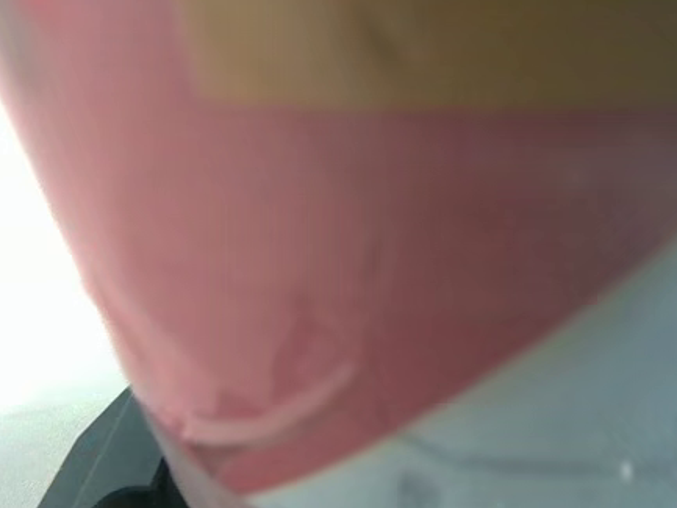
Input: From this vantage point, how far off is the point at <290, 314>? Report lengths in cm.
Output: 5.0cm
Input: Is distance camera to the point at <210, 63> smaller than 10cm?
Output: yes
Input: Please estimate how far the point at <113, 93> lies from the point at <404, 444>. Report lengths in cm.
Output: 3.7cm
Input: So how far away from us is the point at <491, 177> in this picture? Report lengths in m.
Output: 0.042m
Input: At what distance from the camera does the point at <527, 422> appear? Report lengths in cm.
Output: 5.0cm
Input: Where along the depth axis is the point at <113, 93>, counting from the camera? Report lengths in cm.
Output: 4.9cm
